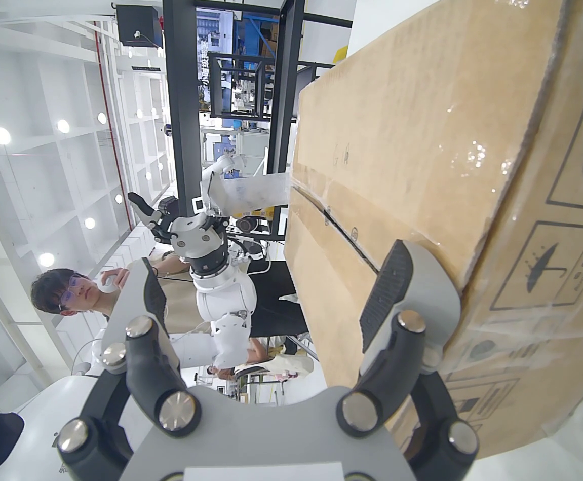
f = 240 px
Input: Which one is farther, camera-wise: the box seen at (418, 133) or the surface at (261, 311)?
Output: surface at (261, 311)
Input: So is the surface at (470, 52) further from the camera than 2 inches, would you say? Return a boolean.
Output: True
Input: how far is the surface at (430, 440) from the box seen at (418, 133) in real life
Answer in inches. Leave out the unit.
Output: 4.1
Input: What is the depth value of the surface at (161, 393)? Answer in inches. Leave out the unit.
Output: 2.3
Input: What's the depth to the surface at (463, 294)? Answer in inches. Leave out the unit.
Output: 3.2
